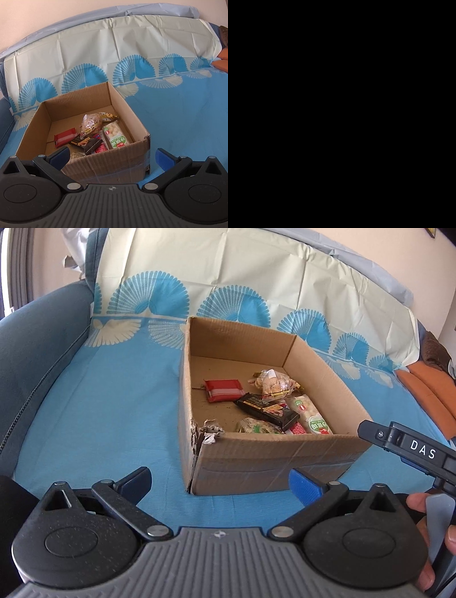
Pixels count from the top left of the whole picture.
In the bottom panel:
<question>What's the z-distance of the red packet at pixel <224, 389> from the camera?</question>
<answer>about 40.5 cm</answer>
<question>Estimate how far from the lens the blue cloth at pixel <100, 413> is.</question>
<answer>about 34.2 cm</answer>
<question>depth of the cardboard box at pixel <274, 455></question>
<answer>about 23.2 cm</answer>
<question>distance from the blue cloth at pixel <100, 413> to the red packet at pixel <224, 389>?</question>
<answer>about 24.0 cm</answer>
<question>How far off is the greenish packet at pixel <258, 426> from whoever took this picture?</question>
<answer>about 31.2 cm</answer>
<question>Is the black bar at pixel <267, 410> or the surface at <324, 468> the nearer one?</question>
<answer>the surface at <324, 468></answer>
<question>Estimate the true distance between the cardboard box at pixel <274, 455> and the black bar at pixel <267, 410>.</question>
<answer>about 13.7 cm</answer>
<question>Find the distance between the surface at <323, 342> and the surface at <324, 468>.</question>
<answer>about 68.2 cm</answer>
